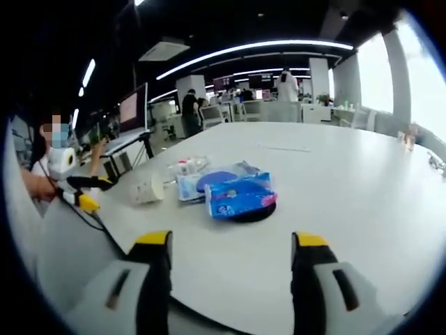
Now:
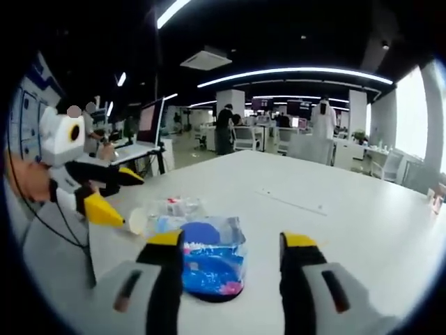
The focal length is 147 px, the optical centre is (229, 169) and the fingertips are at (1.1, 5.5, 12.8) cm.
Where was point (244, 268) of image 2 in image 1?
[273, 183]
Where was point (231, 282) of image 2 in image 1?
[267, 195]
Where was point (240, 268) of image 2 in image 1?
[269, 183]
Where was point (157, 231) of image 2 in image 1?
[181, 188]
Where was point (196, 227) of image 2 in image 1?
[211, 176]
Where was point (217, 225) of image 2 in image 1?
[229, 170]
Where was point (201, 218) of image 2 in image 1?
[213, 170]
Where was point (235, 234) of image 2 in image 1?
[248, 170]
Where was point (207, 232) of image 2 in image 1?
[224, 176]
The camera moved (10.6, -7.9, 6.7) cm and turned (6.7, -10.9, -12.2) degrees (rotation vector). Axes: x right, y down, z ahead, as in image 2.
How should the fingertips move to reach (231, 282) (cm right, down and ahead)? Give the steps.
In image 1: (267, 195)
Lens distortion: noticeable, but triangulation still works here
With the camera's turn undone = (267, 195) rotated by (-6.7, 10.9, 12.2) degrees = (291, 227)
Disparity in x = 291 − 231 = 60 px
Pixels from centre = 291 − 229 = 62 px
Depth = (focal length × move right − pixels from centre × move ahead) ÷ disparity = (147 × 10.6 − 62 × 6.7) ÷ 60 = (1558.2 − 415.4) ÷ 60 = 1142.8 ÷ 60 = 19.0 cm
Right of the camera ≈ 0.4 cm
Down from the camera ≈ 18.7 cm
From the fingertips = (right, down, depth) − fingertips = (0.4, 18.7, 19.0) − (1.1, 5.5, 12.8) = (-0.7, 13.2, 6.2) cm
If I closed now, would that point be between the fingertips? no
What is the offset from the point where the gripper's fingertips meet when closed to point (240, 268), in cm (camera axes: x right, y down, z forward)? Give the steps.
In image 1: (269, 183)
Lens distortion: noticeable, but triangulation still works here
With the camera's turn undone = (269, 183) rotated by (-6.7, 10.9, 12.2) degrees = (296, 214)
Disparity in x = 296 − 240 = 56 px
Pixels from centre = 296 − 229 = 67 px
Depth = (focal length × move right − pixels from centre × move ahead) ÷ disparity = (147 × 10.6 − 67 × 6.7) ÷ 56 = (1558.2 − 448.9) ÷ 56 = 1109.3 ÷ 56 = 19.8 cm
Right of the camera ≈ 1.8 cm
Down from the camera ≈ 16.0 cm
From the fingertips = (right, down, depth) − fingertips = (1.8, 16.0, 19.8) − (1.1, 5.5, 12.8) = (0.7, 10.5, 7.0) cm
If I closed now, would that point be between the fingertips? no
